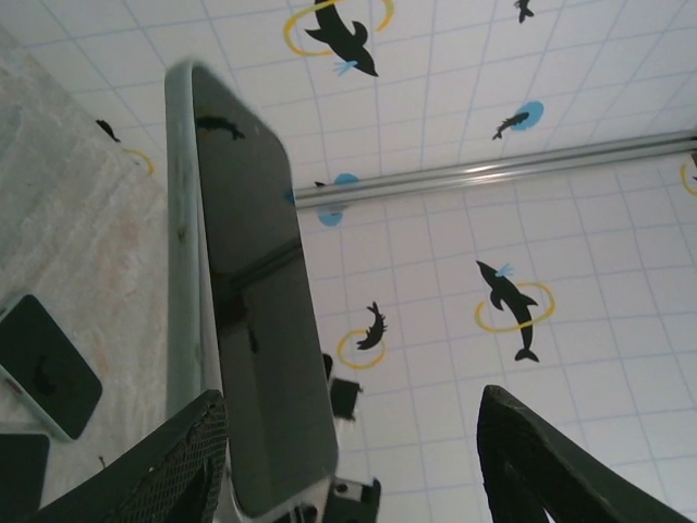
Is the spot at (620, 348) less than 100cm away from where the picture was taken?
yes
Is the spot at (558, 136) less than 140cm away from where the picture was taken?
yes
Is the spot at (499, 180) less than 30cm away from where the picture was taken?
no
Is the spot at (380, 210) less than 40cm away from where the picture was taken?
no
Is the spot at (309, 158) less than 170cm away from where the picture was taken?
yes
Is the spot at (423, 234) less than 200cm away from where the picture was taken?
yes
